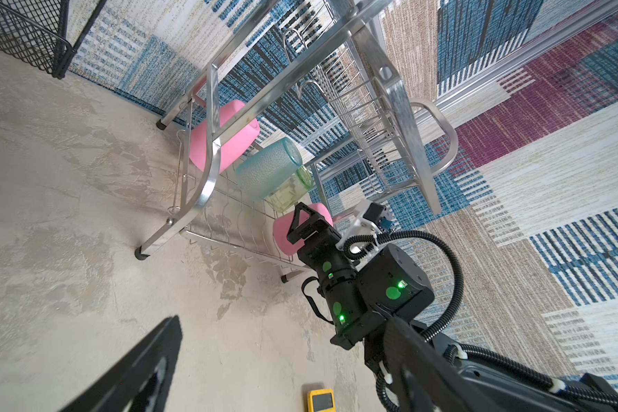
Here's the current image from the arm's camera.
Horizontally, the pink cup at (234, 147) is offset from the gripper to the left.
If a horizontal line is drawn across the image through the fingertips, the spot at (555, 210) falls above it.
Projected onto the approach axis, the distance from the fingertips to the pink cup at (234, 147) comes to 29 cm.
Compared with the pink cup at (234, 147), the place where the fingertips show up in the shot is lower.
